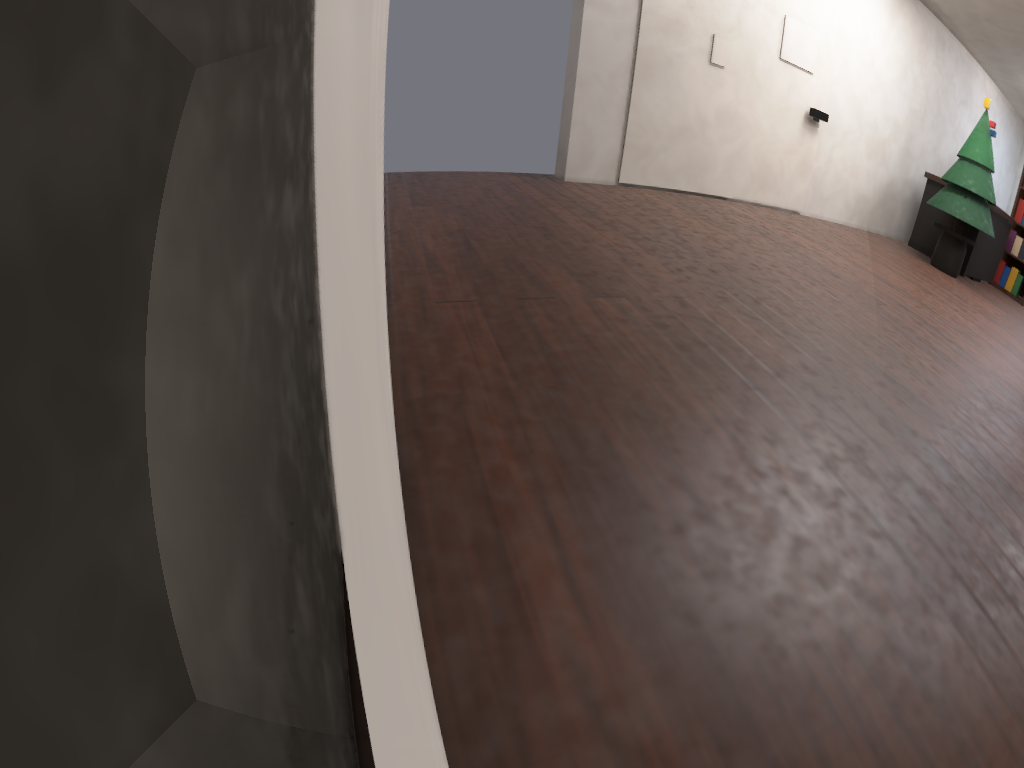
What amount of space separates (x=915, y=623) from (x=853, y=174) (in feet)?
16.77

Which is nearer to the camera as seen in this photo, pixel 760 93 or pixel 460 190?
pixel 460 190

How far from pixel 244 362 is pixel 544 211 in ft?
7.40

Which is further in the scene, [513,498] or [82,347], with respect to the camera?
[513,498]

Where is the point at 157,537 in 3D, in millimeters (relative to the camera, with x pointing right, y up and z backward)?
(-138, -60, -138)

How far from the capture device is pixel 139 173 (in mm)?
130

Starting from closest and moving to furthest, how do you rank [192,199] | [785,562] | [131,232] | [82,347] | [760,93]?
[82,347] < [131,232] < [192,199] < [785,562] < [760,93]

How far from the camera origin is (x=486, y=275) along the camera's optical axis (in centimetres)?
150.1

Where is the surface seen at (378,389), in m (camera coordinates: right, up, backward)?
(-0.026, -0.001, -0.088)

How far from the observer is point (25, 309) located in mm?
73

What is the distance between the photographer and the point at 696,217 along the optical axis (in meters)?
2.71

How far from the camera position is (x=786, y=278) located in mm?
1898

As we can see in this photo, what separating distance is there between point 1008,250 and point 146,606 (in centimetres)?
799.0

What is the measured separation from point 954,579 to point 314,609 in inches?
42.95

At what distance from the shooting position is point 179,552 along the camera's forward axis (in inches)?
6.07

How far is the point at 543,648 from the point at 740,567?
34.1 centimetres

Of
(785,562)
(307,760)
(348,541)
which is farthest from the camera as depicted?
(785,562)

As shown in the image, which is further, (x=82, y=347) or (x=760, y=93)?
(x=760, y=93)

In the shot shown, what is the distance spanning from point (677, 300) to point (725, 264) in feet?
2.14

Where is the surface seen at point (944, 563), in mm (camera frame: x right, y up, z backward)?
(870, -361, -601)

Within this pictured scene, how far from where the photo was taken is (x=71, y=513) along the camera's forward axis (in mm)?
88

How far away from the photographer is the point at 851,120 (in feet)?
10.92

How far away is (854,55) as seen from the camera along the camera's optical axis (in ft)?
9.52
